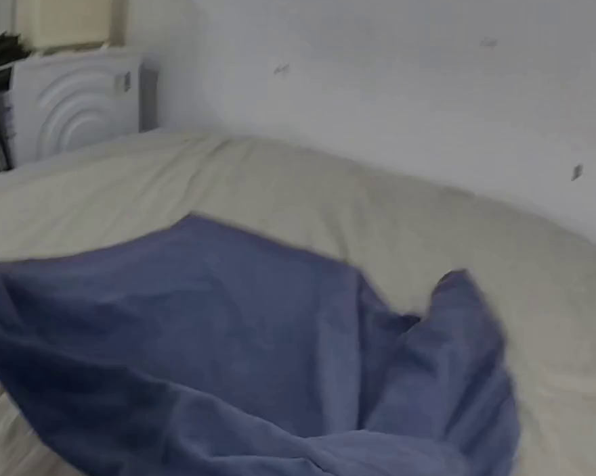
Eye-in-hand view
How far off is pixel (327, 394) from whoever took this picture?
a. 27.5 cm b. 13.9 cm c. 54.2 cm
a
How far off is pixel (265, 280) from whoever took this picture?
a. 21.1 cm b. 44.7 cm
b
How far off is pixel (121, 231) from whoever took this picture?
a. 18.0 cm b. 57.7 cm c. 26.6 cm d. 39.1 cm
b
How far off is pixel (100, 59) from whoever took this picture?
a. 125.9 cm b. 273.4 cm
a
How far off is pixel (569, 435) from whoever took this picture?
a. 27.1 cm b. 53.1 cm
a
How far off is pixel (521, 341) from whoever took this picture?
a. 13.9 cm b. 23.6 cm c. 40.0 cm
c
